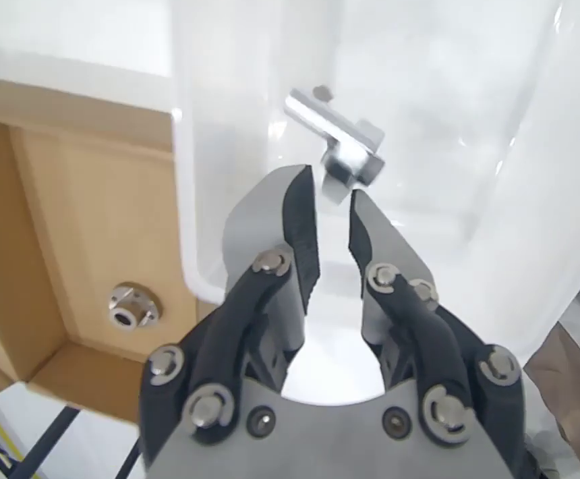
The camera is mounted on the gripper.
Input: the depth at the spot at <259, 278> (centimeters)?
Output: Somewhere near 9.3 cm.
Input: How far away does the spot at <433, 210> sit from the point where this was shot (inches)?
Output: Roughly 9.3 in.
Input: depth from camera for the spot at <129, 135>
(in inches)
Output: Close to 8.6 in.
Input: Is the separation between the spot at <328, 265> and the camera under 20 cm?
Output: no
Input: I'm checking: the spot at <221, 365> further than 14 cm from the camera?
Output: no
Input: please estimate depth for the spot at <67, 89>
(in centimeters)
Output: About 24.5 cm.
